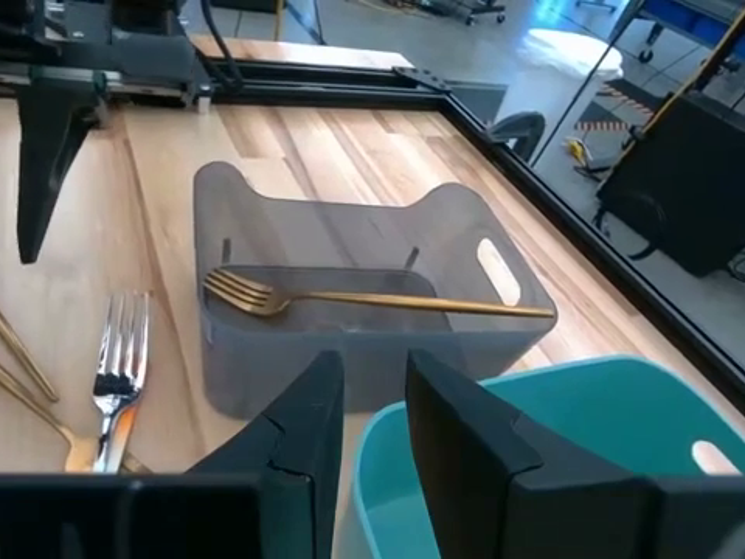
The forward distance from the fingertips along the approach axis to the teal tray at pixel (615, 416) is 14.6 cm.
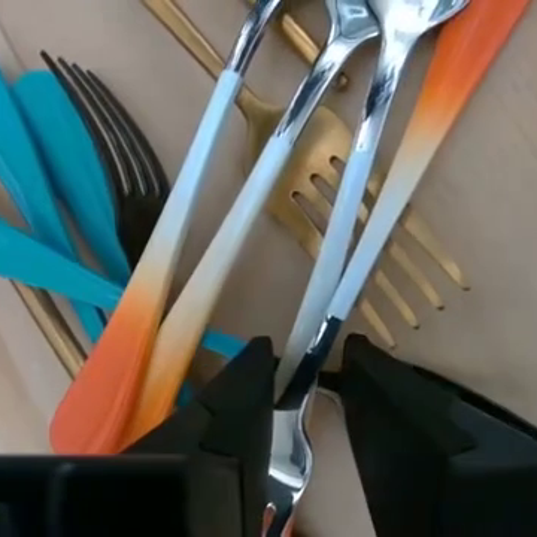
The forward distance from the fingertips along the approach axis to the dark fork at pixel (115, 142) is 2.7 cm.
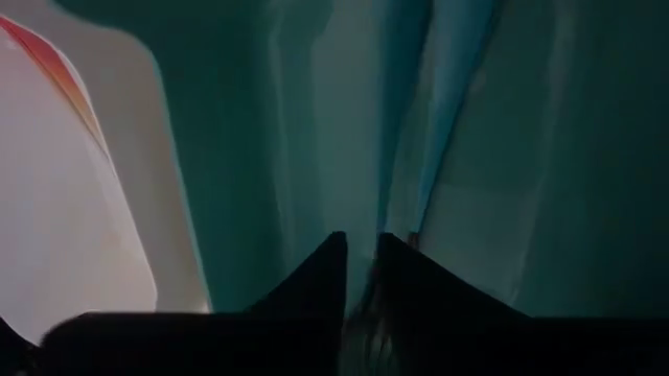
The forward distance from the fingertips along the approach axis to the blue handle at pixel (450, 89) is 2.4 cm.
